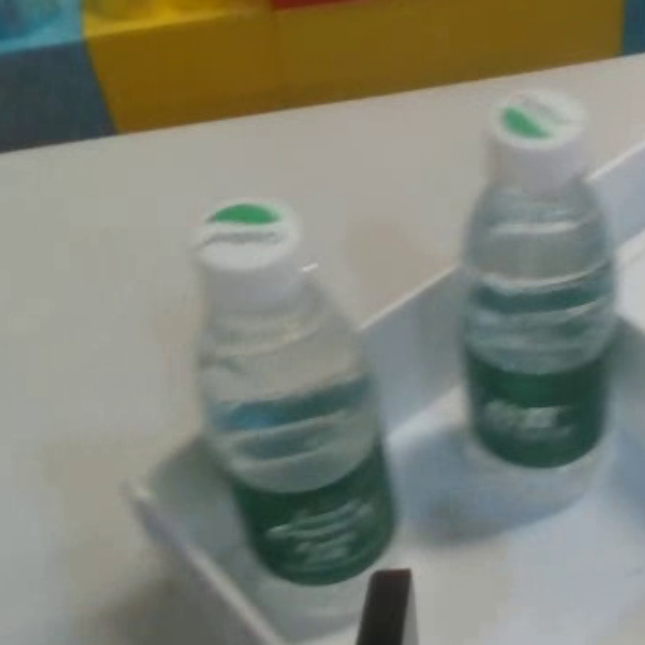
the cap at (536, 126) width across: 31 millimetres.
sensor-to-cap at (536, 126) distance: 352 millimetres.
